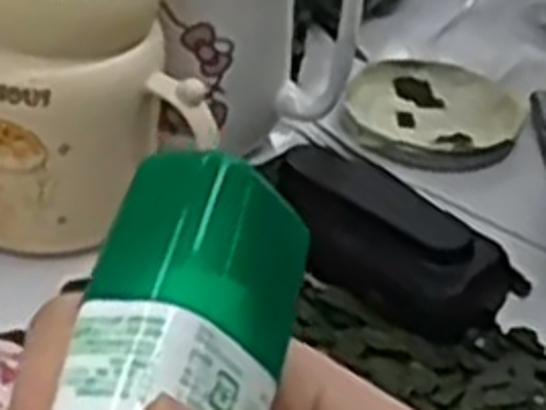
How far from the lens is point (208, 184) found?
0.204m

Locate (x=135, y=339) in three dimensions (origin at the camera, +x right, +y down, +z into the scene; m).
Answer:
(-0.020, 0.019, 0.193)

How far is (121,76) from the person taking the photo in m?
0.465

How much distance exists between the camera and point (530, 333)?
49.3 cm

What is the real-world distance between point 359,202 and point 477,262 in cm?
4.8

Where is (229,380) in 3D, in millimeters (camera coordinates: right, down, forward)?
(-7, 26, 199)

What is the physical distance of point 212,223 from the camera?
0.204 meters

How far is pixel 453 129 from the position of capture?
603mm

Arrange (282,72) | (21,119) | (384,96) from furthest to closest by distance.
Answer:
(384,96)
(282,72)
(21,119)

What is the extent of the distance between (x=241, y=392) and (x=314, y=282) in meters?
0.299

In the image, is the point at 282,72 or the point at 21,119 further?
the point at 282,72

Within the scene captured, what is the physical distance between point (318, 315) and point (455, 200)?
102 millimetres

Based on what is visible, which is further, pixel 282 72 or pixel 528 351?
pixel 282 72

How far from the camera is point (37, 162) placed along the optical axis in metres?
0.462

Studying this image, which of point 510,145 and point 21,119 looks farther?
point 510,145

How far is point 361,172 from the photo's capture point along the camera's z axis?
0.499m

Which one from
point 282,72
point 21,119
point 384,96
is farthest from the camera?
point 384,96

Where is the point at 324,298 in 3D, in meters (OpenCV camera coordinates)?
(0.019, 0.034, 0.488)

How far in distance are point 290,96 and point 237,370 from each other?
36.3 centimetres

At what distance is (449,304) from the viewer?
1.585 ft

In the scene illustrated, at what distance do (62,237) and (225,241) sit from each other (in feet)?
0.934

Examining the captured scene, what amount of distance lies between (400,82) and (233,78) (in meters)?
0.123

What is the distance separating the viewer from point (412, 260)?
1.611 feet
